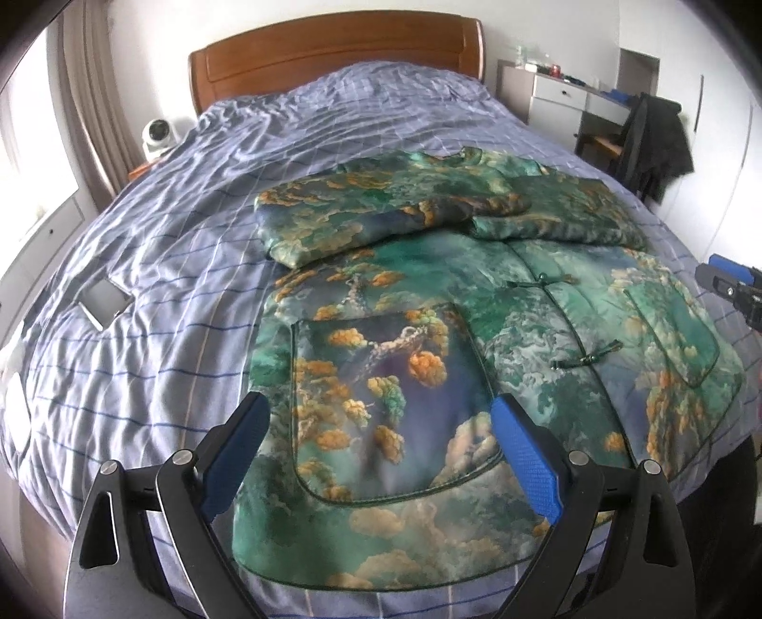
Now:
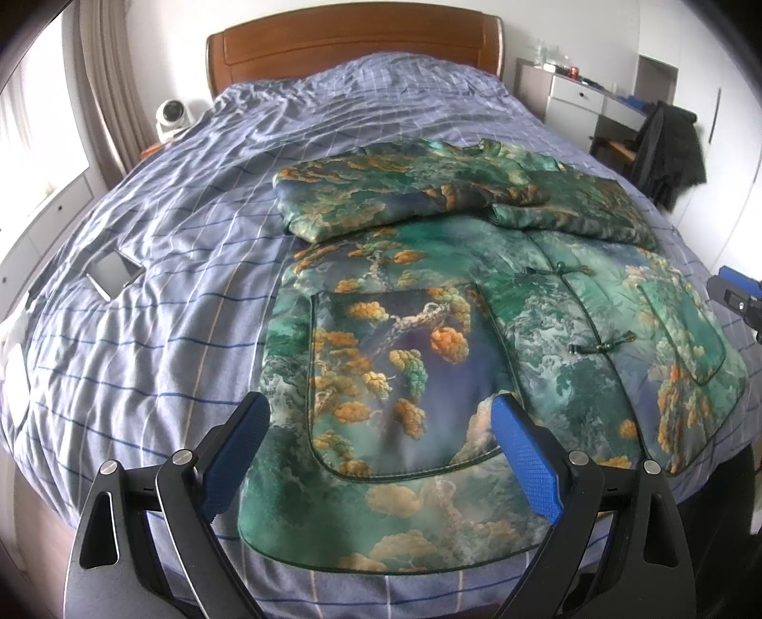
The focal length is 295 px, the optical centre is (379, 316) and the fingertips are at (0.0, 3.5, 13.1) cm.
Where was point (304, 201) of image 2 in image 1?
[282, 226]
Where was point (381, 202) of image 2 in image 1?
[358, 223]
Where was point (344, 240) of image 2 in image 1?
[323, 264]
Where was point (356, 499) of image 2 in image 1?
[340, 522]
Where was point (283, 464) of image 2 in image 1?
[269, 491]
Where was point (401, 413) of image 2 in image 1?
[380, 439]
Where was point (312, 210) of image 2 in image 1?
[290, 235]
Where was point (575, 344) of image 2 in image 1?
[557, 360]
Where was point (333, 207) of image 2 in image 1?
[311, 232]
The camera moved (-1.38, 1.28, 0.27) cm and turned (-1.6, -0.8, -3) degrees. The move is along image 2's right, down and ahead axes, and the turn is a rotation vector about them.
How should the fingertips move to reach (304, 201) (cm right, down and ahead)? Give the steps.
Same point in image 1: (282, 226)
Lens distortion: small
Corrected for the turn = (282, 226) rotated by (1.6, 0.8, 3) degrees = (291, 212)
Disparity in x = 291 − 304 = -13 px
Pixels from centre = 291 − 379 = -88 px
Depth = (focal length × move right − pixels from centre × move ahead) ÷ disparity = (295 × (-1.38) − (-88) × 0.27) ÷ (-13) = (-407.1 − (-23.76)) ÷ (-13) = -383.34 ÷ (-13) = 29.5 cm
Right of the camera ≈ -8.1 cm
Down from the camera ≈ -12.4 cm
Offset = (right, down, depth) − fingertips = (-8.1, -12.4, 29.5) − (0.0, 3.5, 13.1) = (-8.1, -15.9, 16.4) cm
Is that point where the fingertips would close? no
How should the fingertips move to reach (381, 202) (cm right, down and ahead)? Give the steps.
Same point in image 1: (358, 223)
Lens distortion: small
Corrected for the turn = (358, 223) rotated by (1.6, 0.8, 3) degrees = (367, 213)
Disparity in x = 367 − 381 = -14 px
Pixels from centre = 367 − 379 = -12 px
Depth = (focal length × move right − pixels from centre × move ahead) ÷ disparity = (295 × (-1.38) − (-12) × 0.27) ÷ (-14) = (-407.1 − (-3.24)) ÷ (-14) = -403.86 ÷ (-14) = 28.8 cm
Right of the camera ≈ 0.3 cm
Down from the camera ≈ -11.8 cm
Offset = (right, down, depth) − fingertips = (0.3, -11.8, 28.8) − (0.0, 3.5, 13.1) = (0.3, -15.3, 15.7) cm
Is that point where the fingertips would close? no
